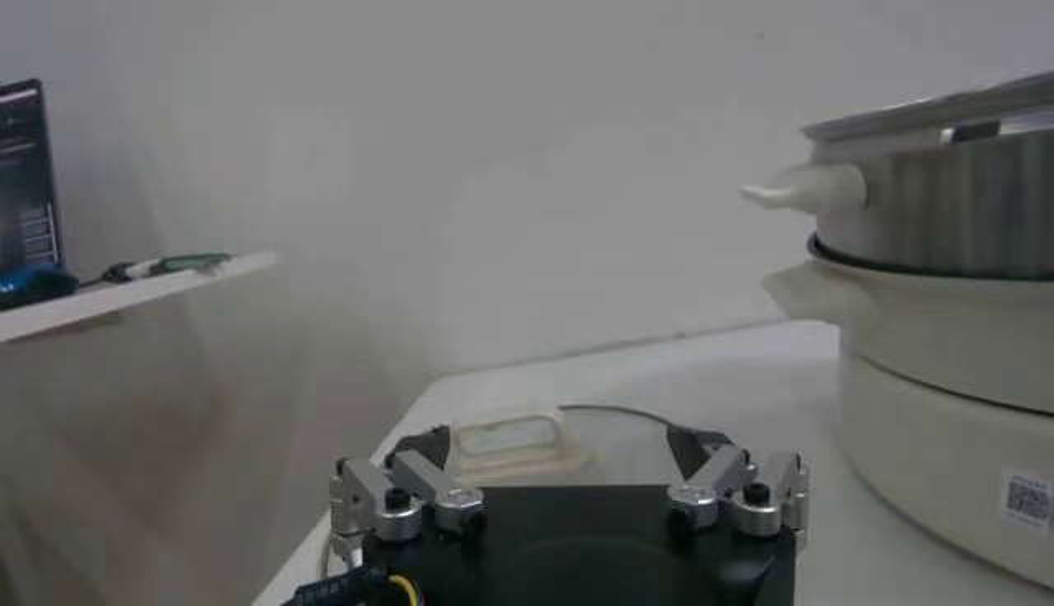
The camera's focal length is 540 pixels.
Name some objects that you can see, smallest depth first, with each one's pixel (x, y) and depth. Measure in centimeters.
1. white electric steamer pot: [932, 244], 22.4 cm
2. white plastic handle: [819, 190], 25.8 cm
3. white plastic handle: [806, 290], 29.1 cm
4. blue computer mouse: [41, 282], 45.8 cm
5. computer monitor: [28, 213], 63.0 cm

